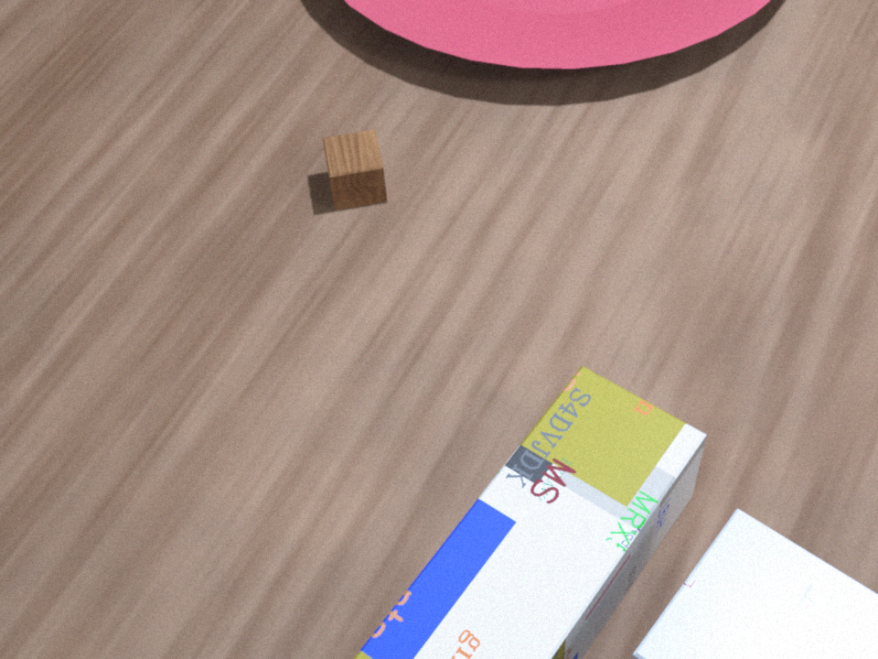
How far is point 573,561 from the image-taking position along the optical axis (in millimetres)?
366

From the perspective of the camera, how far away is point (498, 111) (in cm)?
52.3

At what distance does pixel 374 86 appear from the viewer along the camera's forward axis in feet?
1.752

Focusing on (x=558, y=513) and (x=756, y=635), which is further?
(x=558, y=513)

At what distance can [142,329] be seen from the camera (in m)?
0.470

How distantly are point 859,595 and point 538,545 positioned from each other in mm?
87

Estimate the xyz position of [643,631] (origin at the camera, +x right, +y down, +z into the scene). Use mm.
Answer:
(62, 91, 396)

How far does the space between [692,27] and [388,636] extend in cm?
28.5

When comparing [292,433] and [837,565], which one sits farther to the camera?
[292,433]

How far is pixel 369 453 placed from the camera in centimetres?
43.6

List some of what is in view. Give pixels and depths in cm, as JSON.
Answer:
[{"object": "block", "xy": [355, 169], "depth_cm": 48.1}]

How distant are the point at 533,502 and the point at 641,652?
5.8 cm

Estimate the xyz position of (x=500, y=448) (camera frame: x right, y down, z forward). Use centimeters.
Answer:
(2.0, 4.0, 43.5)

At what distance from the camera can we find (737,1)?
1.731 ft

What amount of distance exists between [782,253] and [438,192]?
129 millimetres

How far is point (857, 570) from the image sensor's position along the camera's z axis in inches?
15.90

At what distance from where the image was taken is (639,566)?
0.400 m

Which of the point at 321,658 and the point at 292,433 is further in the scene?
the point at 292,433
